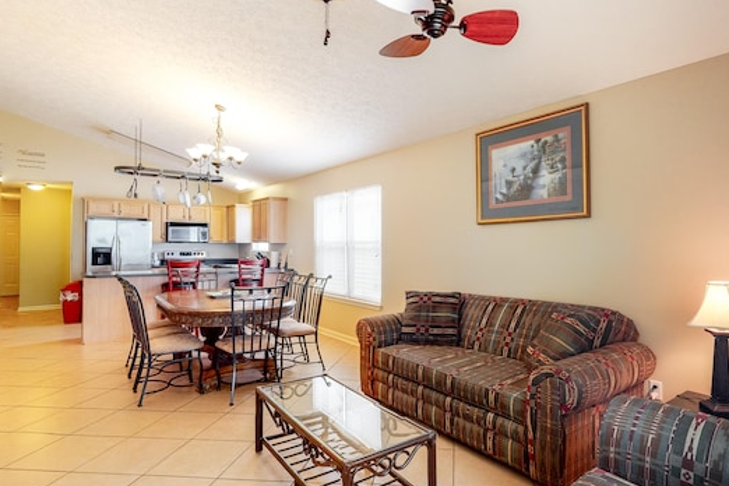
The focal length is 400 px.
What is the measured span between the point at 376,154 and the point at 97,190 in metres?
5.39

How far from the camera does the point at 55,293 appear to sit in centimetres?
795

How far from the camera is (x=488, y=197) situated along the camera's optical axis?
3464 mm

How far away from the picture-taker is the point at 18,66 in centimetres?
479

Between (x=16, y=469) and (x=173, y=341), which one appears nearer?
(x=16, y=469)

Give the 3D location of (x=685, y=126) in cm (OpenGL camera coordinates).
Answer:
(193, 70, -238)

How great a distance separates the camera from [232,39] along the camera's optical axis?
321 cm

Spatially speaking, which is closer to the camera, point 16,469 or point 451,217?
point 16,469

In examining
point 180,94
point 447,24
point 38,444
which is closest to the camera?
point 447,24

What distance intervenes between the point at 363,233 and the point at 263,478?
3296 millimetres

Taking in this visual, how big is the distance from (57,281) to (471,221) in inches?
325

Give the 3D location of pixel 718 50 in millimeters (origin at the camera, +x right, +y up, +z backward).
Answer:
(1977, 1066, -2223)

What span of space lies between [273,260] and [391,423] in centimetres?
547

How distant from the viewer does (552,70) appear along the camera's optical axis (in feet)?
8.81

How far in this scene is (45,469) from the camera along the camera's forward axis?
225 centimetres

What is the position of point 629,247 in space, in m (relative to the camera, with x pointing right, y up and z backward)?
(1.76, -0.04, -2.60)

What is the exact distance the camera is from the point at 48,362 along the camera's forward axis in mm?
4354

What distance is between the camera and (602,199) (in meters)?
2.74

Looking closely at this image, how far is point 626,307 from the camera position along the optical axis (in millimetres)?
2593

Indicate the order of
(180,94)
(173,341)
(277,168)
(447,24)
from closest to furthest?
(447,24), (173,341), (180,94), (277,168)

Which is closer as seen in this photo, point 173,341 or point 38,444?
point 38,444

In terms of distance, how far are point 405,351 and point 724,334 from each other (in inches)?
73.5

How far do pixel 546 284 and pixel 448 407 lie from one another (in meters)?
1.27
